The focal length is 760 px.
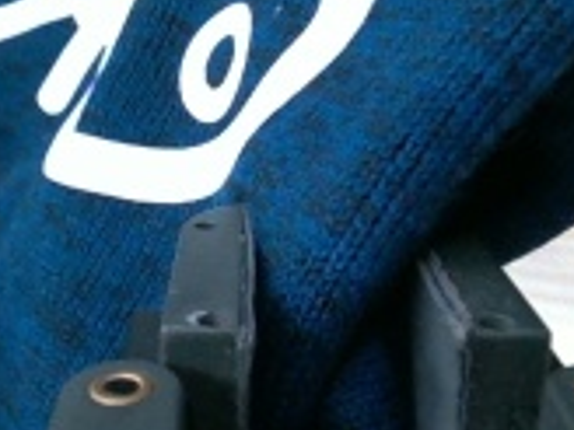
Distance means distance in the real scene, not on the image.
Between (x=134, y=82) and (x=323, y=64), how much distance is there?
49 millimetres

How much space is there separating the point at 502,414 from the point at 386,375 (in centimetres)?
1.7

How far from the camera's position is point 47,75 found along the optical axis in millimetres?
186

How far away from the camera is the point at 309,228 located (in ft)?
0.271

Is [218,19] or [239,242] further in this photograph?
[218,19]

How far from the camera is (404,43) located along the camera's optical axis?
8.5 cm

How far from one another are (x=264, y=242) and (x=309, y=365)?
1.5 cm

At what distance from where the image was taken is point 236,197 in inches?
3.76

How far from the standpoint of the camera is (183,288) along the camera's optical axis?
7.5cm

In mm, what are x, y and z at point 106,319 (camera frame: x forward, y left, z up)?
(108, 26, -15)

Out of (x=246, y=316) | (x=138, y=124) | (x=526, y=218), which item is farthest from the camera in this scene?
(x=138, y=124)

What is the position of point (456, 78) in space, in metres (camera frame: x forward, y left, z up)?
(0.079, -0.017, 0.014)

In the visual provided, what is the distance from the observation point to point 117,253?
4.43 inches

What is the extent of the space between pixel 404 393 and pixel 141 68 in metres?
0.074

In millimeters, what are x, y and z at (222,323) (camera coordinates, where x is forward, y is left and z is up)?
(69, 6, -10)

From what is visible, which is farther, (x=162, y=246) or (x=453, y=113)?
(x=162, y=246)

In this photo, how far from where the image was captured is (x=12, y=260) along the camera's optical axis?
5.28 inches

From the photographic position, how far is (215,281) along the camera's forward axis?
0.076 meters

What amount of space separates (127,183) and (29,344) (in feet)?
0.100

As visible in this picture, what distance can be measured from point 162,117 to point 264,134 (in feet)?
0.104

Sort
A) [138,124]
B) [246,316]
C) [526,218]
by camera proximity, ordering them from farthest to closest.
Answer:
[138,124]
[526,218]
[246,316]

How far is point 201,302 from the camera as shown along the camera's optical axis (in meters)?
0.072
